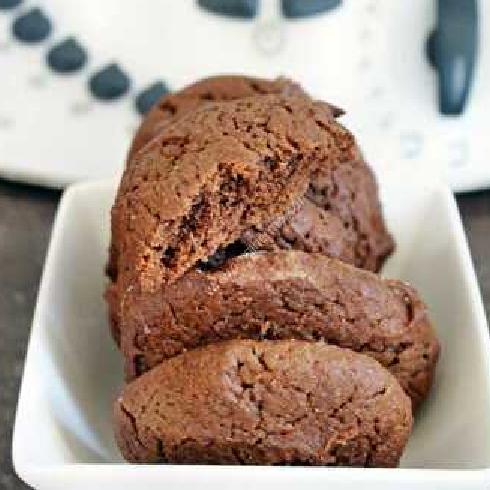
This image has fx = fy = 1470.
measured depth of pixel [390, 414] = 30.0 cm
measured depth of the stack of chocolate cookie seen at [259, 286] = 29.8 cm
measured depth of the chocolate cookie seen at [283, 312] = 30.1 cm
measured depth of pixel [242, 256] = 30.2 cm
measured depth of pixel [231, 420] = 29.2 cm
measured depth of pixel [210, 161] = 30.2 cm
